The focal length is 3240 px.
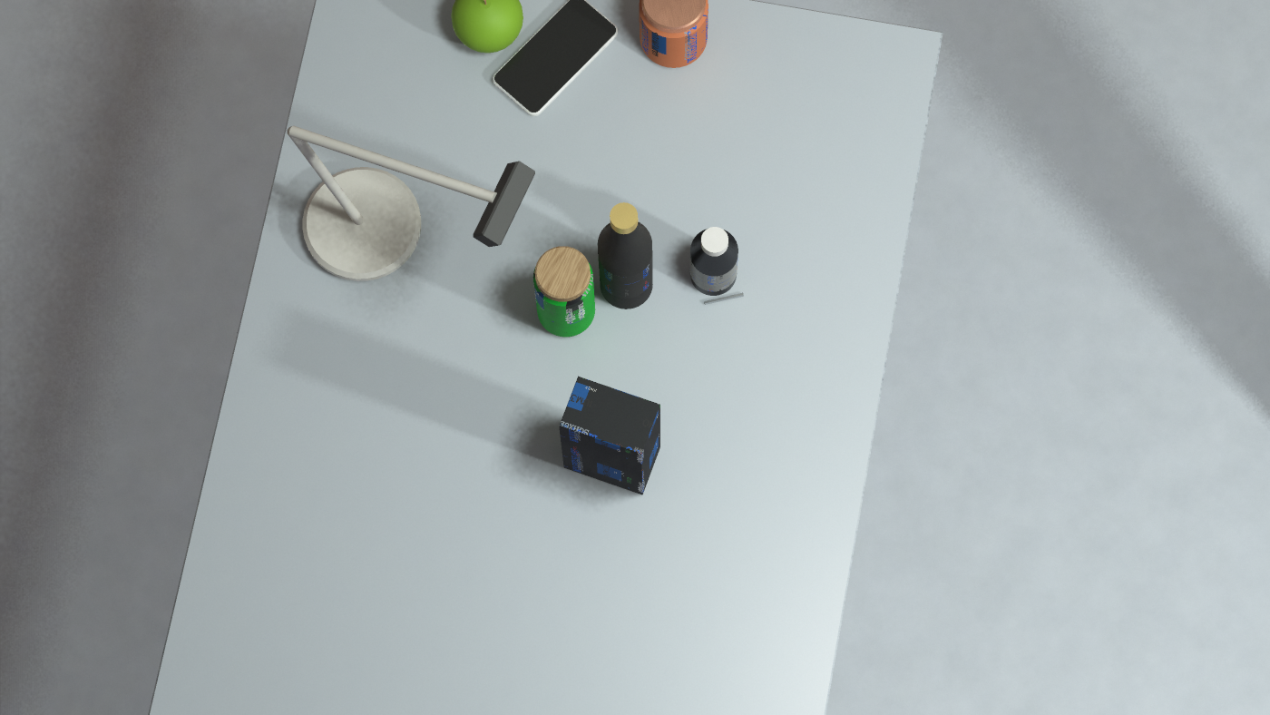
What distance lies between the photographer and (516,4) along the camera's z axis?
3713 mm

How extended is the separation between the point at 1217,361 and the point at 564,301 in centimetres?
129.6

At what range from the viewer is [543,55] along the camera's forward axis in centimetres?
374.8

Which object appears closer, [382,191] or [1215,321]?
[382,191]

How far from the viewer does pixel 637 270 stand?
11.632ft

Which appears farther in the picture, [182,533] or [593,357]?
[182,533]

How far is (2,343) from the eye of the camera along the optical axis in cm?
450.8

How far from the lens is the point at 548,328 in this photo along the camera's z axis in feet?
11.94

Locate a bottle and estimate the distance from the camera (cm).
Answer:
[714,261], 358.1 cm

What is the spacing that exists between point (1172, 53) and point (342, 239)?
4.850 feet

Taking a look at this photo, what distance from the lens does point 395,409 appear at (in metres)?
3.63

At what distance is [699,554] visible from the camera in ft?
11.75

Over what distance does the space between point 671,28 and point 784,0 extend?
3.376 feet

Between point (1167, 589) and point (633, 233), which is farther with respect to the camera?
point (1167, 589)

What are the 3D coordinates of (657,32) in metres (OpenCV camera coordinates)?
(0.025, -0.367, 3.661)

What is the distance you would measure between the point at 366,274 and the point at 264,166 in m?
0.96

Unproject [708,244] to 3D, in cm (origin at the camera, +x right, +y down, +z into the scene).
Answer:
(8.0, -12.4, 356.4)

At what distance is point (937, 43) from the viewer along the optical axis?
12.327ft
